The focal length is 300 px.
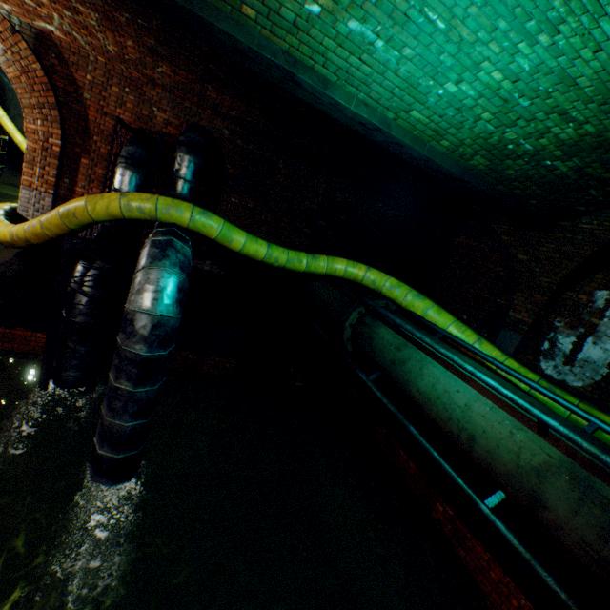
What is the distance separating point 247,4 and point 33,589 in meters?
9.63

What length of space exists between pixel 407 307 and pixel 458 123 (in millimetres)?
3072

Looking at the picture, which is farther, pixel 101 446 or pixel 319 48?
pixel 101 446

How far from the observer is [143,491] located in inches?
295

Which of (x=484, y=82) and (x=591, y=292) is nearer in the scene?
(x=484, y=82)

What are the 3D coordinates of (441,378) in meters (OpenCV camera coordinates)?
(1.68, 0.91, 3.75)

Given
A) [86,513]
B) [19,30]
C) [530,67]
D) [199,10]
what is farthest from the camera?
[19,30]

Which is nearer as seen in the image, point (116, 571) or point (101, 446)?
point (101, 446)

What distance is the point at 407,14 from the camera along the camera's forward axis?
99.8 inches

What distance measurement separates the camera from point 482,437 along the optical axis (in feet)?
10.2

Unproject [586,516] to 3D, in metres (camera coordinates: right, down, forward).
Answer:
(2.16, 1.62, 2.34)

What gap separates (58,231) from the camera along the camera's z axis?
484 cm

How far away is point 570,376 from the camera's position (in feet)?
19.7

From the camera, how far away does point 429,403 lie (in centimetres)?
379

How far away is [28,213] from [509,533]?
9.94m

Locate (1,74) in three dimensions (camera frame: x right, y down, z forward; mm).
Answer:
(-12247, -9286, 12305)

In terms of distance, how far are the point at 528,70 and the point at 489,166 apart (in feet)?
6.02

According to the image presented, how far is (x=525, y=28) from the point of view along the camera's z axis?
2338mm

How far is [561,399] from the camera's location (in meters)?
3.44

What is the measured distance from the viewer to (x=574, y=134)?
3344 mm

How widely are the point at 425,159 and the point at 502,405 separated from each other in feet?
11.3

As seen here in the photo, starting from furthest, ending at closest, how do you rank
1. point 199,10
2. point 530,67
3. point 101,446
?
point 101,446 > point 199,10 > point 530,67

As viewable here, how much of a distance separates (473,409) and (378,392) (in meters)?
1.40
